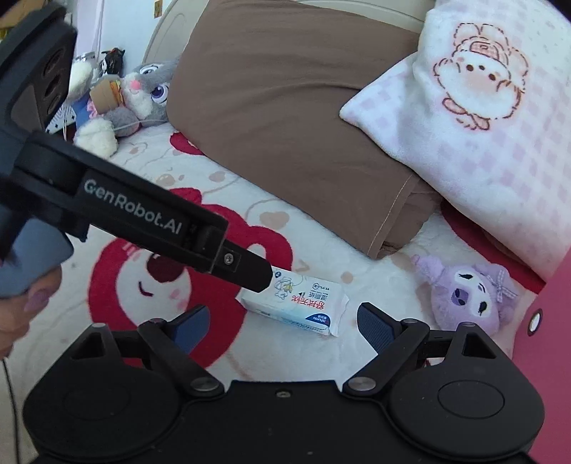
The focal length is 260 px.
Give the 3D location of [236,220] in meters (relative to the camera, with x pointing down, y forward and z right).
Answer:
(-0.032, 0.311, -0.054)

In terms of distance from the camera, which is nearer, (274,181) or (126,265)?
(126,265)

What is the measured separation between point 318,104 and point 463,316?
0.277m

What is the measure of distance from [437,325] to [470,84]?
228 mm

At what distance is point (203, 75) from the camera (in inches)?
16.64

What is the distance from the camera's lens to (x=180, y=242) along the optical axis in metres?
0.094

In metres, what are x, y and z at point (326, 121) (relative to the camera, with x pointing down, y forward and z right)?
(-0.148, 0.283, 0.051)

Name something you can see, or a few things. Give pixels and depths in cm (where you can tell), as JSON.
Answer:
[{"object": "bear-print blanket", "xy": [140, 318]}, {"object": "purple plush", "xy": [471, 296], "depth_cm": 17.2}]

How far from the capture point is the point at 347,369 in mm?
183

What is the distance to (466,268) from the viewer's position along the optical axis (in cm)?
19.4

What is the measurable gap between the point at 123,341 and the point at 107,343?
1.0 centimetres

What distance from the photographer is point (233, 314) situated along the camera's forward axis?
0.224m

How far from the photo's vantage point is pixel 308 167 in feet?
0.966

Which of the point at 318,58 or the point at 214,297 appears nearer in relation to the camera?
the point at 214,297

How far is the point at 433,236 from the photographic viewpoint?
0.896 ft

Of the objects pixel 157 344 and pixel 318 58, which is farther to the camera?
pixel 318 58

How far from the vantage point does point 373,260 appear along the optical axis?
257 millimetres

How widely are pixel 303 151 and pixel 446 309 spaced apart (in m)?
0.227
